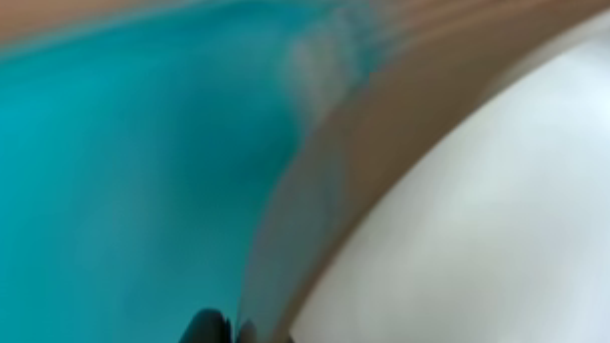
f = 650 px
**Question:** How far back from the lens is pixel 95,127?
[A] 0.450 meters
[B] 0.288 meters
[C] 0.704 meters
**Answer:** [B] 0.288 meters

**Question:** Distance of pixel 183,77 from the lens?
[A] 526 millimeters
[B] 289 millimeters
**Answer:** [B] 289 millimeters

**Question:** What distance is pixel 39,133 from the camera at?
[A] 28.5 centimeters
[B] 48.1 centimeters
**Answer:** [A] 28.5 centimeters

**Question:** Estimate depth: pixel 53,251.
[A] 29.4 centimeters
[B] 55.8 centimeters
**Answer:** [A] 29.4 centimeters

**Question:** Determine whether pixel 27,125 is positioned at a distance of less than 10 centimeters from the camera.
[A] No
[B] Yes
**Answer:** [A] No

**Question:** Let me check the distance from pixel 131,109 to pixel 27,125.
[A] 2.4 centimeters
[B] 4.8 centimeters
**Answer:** [B] 4.8 centimeters

